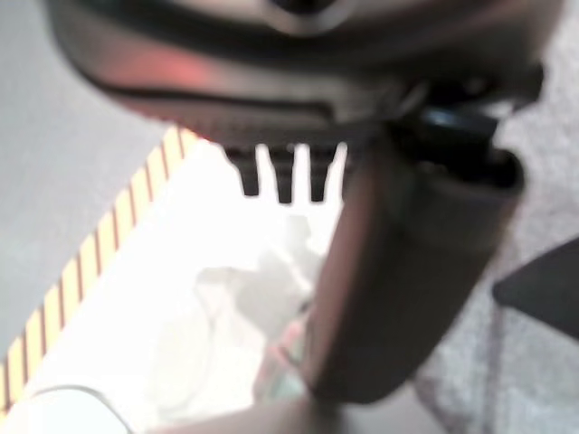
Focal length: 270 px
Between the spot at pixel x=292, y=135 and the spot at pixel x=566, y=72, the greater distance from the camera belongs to the spot at pixel x=566, y=72.
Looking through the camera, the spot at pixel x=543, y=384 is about 473 mm away.
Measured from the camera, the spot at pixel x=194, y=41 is 38 mm away.
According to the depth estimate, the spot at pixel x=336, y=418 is 125 mm from the camera.
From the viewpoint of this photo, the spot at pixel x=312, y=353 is 97 mm away.
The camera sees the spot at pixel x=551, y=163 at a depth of 489 mm.
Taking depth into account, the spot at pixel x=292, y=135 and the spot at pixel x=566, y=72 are 765 mm apart.
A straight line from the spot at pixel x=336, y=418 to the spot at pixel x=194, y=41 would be 145 mm long.
